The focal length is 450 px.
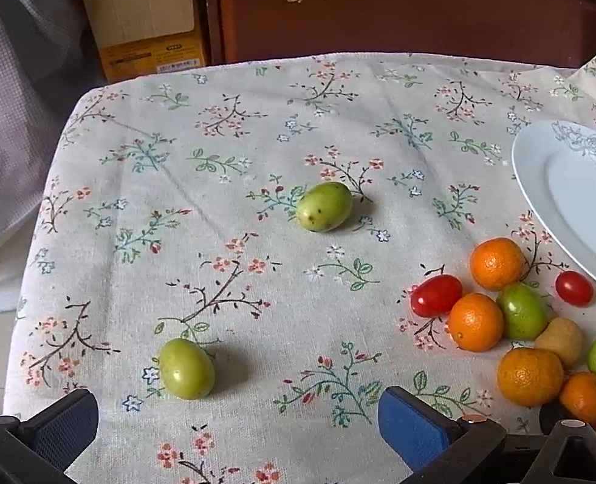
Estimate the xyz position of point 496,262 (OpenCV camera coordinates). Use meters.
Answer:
(0.108, 0.009, 0.231)

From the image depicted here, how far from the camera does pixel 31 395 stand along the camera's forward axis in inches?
7.32

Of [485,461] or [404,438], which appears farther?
[404,438]

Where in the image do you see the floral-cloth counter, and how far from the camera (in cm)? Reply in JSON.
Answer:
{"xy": [239, 156], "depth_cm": 31.5}

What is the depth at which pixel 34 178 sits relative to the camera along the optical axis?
47.6 centimetres

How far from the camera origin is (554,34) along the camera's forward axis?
1.299ft

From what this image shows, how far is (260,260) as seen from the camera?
0.256 metres

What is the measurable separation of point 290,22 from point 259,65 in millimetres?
49

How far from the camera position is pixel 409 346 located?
8.86 inches

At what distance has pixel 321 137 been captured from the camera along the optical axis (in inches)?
13.11

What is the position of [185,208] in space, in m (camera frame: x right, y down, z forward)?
(-0.071, -0.022, 0.280)

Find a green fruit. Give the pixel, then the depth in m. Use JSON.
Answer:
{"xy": [187, 369], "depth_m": 0.189}

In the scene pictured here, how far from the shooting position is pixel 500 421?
196 mm

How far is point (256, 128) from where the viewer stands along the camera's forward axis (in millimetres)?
337

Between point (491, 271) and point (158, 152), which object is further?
point (158, 152)

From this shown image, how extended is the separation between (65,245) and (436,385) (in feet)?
0.741

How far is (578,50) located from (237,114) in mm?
393

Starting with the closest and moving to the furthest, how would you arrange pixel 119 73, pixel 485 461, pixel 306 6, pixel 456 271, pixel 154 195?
pixel 485 461 → pixel 456 271 → pixel 154 195 → pixel 306 6 → pixel 119 73

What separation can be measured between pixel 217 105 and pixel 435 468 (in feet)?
1.090
